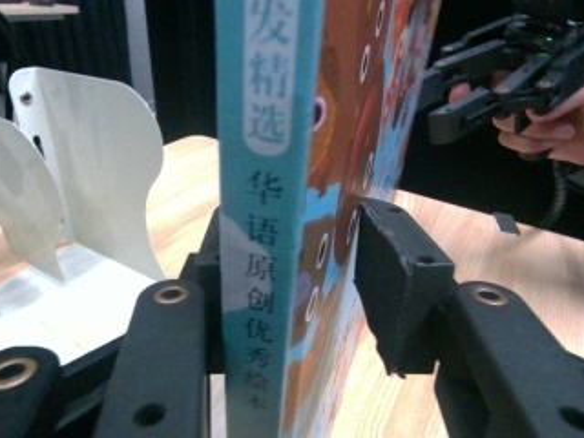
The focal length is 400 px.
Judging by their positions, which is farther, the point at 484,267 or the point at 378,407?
the point at 484,267

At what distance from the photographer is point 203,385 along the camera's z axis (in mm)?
52

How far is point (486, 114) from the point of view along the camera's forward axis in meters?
0.26

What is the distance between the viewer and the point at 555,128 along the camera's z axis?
1.024ft

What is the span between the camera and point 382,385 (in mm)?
278

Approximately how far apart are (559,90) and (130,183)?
30.5cm

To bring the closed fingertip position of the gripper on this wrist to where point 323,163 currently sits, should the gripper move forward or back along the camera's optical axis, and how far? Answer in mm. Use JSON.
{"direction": "back", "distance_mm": 53}

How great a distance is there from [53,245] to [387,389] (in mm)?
265

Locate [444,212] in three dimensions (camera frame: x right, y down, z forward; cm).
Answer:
(18.9, -0.8, 50.3)

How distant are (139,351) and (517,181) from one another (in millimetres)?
985

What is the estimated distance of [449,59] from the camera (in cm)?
30.4

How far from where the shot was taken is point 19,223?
0.983 ft

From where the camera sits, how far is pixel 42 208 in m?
0.27

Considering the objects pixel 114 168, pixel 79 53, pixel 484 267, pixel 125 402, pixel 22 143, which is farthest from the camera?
pixel 79 53

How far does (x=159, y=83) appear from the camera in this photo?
1.42 m

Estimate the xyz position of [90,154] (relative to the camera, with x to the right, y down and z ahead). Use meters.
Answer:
(-0.168, -0.054, 0.319)

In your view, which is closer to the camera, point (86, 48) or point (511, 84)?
point (511, 84)

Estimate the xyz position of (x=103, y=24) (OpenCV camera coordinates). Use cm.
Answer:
(-101.7, -104.7, 205.4)

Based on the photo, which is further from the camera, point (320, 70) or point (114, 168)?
point (114, 168)

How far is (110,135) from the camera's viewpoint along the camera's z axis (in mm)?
297

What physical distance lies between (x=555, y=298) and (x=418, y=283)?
14.66 inches

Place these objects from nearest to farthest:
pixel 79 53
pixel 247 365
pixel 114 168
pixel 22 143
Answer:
pixel 247 365 < pixel 22 143 < pixel 114 168 < pixel 79 53

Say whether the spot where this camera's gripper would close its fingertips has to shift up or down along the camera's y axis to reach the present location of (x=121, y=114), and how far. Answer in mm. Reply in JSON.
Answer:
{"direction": "up", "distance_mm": 84}

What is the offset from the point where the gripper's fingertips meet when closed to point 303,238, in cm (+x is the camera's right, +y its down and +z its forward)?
(-0.2, -0.4, -5.4)

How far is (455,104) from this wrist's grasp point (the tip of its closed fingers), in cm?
19.1

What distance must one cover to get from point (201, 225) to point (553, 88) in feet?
1.09

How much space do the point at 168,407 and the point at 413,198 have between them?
51.8 centimetres
